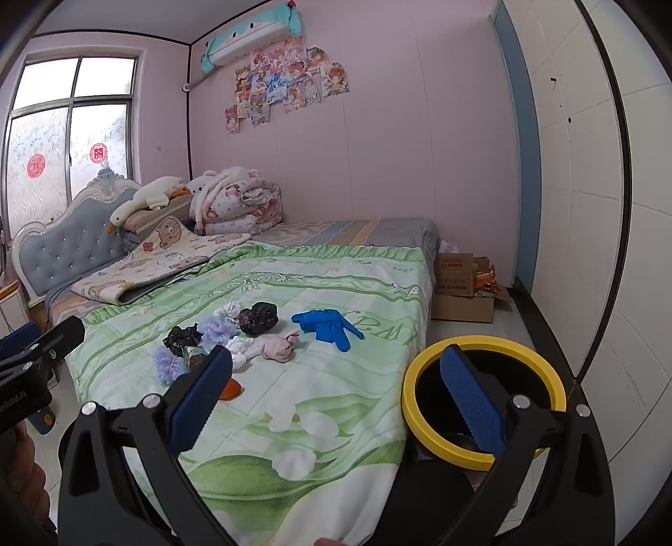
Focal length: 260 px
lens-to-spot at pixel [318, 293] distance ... 673 mm.
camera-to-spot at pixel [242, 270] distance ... 945 mm.
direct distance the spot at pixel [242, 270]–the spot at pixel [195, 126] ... 2292 mm.
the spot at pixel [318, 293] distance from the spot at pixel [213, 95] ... 2537 mm.
